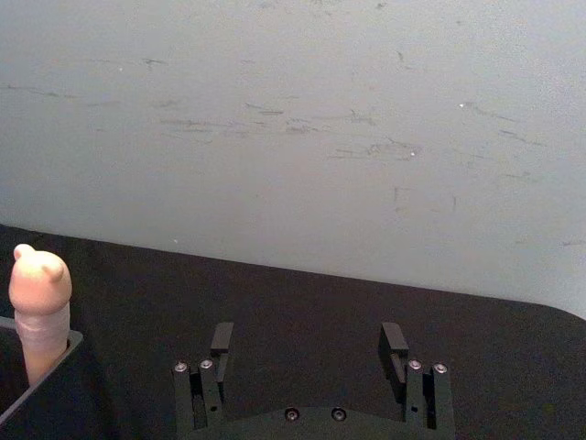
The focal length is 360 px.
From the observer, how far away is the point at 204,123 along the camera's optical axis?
0.38m

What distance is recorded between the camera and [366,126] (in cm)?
36.1

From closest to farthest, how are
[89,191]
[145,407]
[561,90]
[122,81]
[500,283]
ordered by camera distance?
[145,407]
[561,90]
[122,81]
[500,283]
[89,191]

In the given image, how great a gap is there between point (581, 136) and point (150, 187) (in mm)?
450

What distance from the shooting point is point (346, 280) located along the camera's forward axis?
0.41 meters

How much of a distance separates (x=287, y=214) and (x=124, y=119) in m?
0.21

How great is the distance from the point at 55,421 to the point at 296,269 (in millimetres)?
325

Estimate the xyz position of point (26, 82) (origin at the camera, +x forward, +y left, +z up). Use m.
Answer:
(0.396, 0.293, 0.152)

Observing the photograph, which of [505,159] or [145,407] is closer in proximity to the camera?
[145,407]

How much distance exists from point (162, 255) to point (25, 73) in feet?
0.81

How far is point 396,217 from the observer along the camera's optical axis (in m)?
0.40

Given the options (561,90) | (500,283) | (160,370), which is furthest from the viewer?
(500,283)

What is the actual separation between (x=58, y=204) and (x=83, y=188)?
4.9 cm

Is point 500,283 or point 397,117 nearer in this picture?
point 397,117

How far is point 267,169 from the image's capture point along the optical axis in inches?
15.53

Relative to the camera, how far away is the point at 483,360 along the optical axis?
32.2cm

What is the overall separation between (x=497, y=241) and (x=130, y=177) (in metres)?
0.42

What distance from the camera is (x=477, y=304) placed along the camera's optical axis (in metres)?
0.39

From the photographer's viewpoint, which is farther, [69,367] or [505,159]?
[505,159]

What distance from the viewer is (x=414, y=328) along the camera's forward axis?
35.2cm

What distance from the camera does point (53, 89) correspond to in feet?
1.29

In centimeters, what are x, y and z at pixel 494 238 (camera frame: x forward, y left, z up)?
(39.0, -22.2, -2.0)

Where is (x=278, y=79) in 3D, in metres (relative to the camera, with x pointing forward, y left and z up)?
(0.355, 0.012, 0.139)
